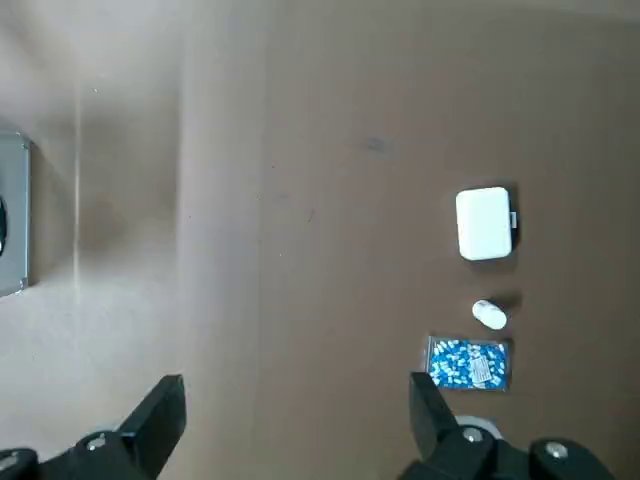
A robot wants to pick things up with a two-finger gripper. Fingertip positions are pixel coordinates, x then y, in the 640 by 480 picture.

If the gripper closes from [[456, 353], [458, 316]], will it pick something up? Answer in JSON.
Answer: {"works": false, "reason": "misses"}

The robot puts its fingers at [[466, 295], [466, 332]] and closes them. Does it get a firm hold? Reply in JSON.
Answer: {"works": false, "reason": "misses"}

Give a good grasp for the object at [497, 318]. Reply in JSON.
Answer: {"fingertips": [[478, 327], [497, 300]]}

